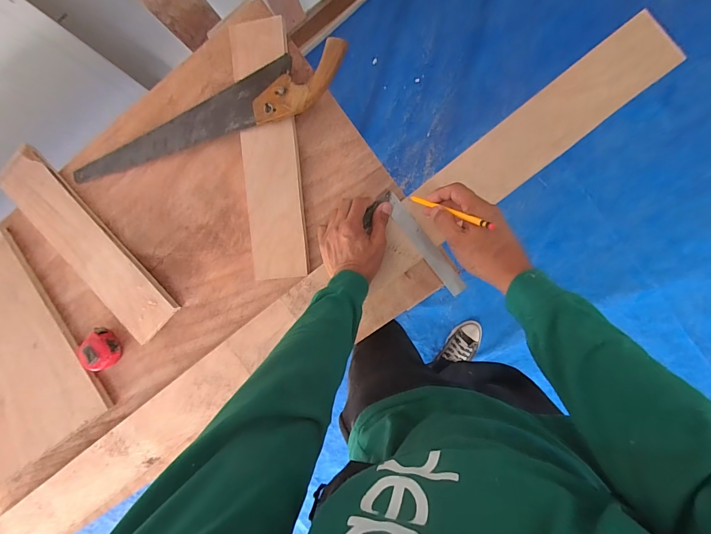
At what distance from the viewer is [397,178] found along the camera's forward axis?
1290mm

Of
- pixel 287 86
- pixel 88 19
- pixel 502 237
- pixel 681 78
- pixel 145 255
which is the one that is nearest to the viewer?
pixel 502 237

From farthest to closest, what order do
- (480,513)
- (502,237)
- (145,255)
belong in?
(145,255)
(502,237)
(480,513)

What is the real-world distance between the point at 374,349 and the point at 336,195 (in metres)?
0.30

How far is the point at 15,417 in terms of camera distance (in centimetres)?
68.5

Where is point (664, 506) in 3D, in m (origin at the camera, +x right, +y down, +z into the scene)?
(0.235, 0.182, 0.268)

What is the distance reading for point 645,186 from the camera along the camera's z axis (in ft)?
3.85

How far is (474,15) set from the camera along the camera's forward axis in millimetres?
1225

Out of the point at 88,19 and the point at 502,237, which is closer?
the point at 502,237

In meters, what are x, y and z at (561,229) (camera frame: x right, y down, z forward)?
(0.708, -0.130, 1.215)

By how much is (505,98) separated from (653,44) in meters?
0.72

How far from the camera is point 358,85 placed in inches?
49.96

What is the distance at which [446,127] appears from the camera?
1233mm

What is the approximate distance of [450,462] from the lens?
30.0cm

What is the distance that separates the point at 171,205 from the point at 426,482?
611mm

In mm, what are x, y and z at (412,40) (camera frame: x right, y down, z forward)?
(202, -806, 1259)

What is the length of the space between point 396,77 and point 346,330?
111.0cm

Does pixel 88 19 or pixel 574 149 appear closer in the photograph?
pixel 88 19

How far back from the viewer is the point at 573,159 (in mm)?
1180

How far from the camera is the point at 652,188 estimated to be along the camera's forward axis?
1175 millimetres

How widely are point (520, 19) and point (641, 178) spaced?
675mm

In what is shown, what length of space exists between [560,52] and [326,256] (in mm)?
1171

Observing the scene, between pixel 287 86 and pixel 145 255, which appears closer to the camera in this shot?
pixel 287 86
